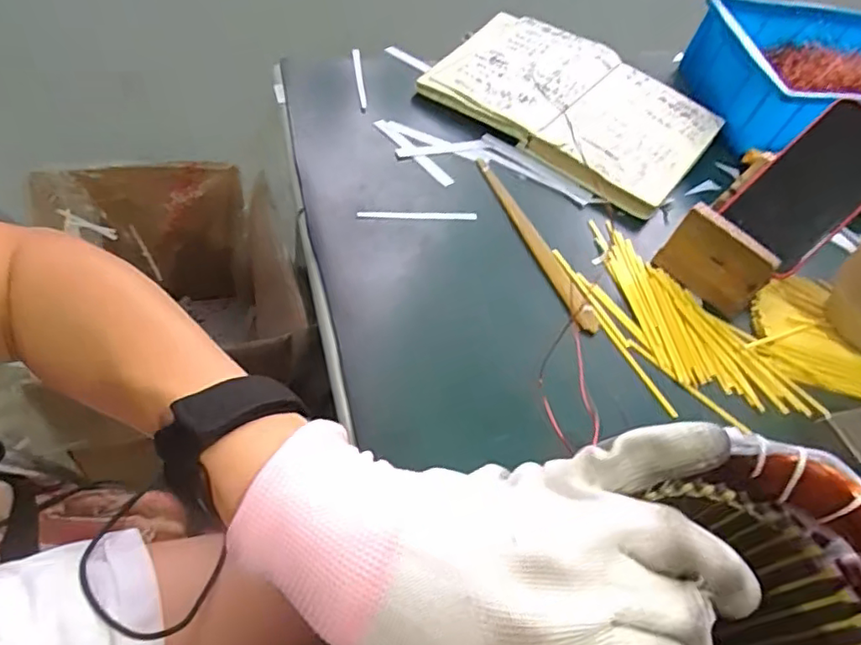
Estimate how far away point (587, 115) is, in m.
0.62
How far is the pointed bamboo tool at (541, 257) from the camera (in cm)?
52.4
